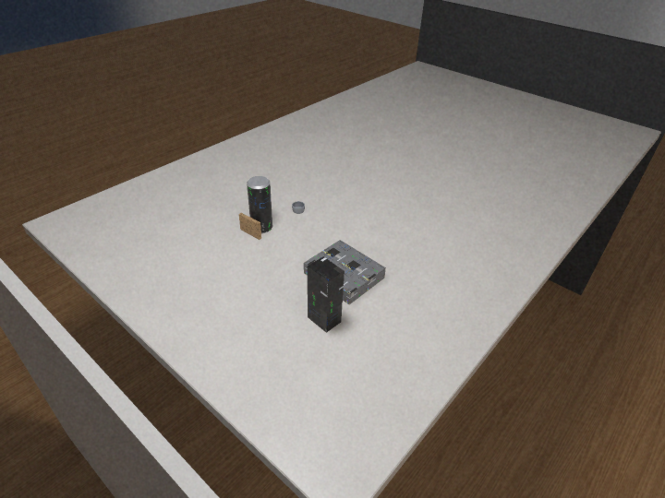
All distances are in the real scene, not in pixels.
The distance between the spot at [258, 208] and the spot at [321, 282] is 33.2 cm.
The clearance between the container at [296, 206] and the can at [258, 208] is 7.2 cm.
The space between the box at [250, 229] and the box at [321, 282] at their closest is 26.3 cm.
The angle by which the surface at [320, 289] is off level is 90 degrees.
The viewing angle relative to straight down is 50 degrees.
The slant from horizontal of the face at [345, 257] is 0 degrees.
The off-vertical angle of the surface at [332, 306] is 0 degrees.
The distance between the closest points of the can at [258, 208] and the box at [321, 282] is 27.7 cm.
